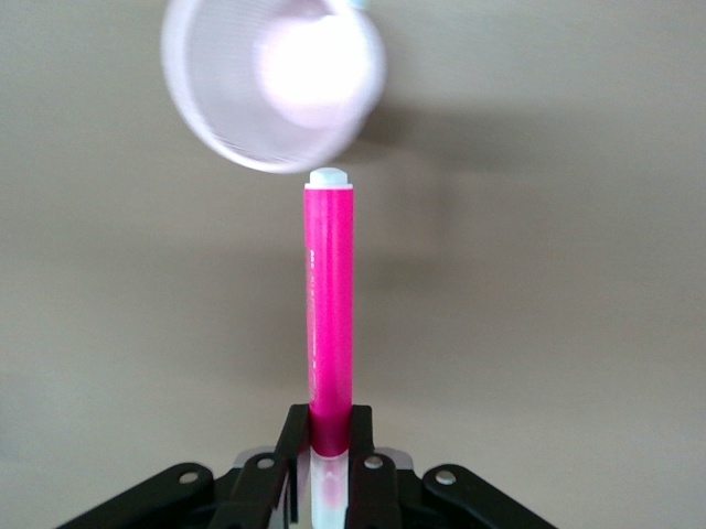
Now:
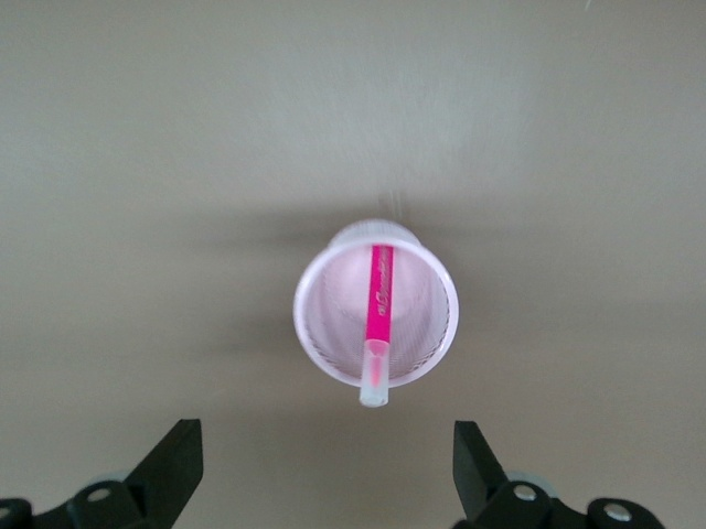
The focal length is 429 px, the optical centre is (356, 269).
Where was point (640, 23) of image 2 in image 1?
out of view
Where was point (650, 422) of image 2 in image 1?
[624, 285]
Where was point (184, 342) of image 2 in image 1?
[111, 133]
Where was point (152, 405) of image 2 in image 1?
[87, 201]
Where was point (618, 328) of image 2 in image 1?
[609, 165]
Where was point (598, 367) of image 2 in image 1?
[575, 212]
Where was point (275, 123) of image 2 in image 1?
out of view
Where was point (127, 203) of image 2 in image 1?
out of view
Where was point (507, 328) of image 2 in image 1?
[471, 151]
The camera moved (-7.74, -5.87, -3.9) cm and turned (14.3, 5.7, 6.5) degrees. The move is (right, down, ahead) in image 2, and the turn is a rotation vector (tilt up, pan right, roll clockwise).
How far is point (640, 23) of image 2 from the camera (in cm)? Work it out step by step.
Same point in image 1: out of view, so can't triangulate
Depth by eye ≈ 28.6 cm
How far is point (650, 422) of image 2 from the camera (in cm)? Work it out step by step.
Same point in image 1: (624, 285)
Lens distortion: small
Corrected for the turn = (624, 285) rotated by (-14.3, -5.7, -6.5) degrees = (581, 363)
Disparity in x = 581 - 650 = -69 px
Pixels from centre = 581 - 356 = 225 px
Depth = (focal length × move right - pixels from centre × move ahead) / disparity = (429 × (-7.74) - 225 × (-3.9)) / (-69) = (-3320.46 - (-877.5)) / (-69) = -2442.96 / (-69) = 35.4 cm
